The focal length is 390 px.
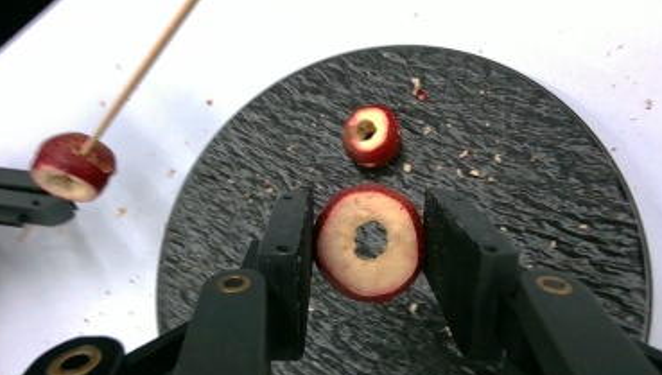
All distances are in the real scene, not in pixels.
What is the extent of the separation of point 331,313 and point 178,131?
164 millimetres

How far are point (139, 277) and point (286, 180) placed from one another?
0.107 metres

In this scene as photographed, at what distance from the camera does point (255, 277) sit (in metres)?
0.068

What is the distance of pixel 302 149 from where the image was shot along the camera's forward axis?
0.688 feet

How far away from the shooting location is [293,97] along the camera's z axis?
216 mm

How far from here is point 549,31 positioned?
0.202 meters

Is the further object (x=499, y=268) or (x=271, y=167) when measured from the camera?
(x=271, y=167)

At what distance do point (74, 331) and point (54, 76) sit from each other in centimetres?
23.0

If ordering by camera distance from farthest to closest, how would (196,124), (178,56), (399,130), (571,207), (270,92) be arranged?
(178,56)
(196,124)
(270,92)
(399,130)
(571,207)

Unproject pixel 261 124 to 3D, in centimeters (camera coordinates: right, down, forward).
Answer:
(-3.9, -3.5, 21.7)

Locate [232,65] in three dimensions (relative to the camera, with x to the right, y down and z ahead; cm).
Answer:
(-6.9, -8.5, 27.1)

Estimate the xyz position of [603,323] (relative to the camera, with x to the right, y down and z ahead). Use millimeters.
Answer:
(39, 19, 55)

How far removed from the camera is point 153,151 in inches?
10.38

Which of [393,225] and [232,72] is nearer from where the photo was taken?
[393,225]

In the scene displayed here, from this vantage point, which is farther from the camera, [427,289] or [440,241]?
[427,289]

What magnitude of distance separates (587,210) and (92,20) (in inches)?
16.13

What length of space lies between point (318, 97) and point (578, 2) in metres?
0.147

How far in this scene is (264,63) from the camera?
261 mm

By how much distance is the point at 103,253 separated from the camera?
244mm

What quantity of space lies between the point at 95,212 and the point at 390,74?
210 mm

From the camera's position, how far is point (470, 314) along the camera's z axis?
0.074 metres

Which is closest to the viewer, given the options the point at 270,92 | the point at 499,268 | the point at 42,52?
the point at 499,268

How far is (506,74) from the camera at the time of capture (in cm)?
17.8
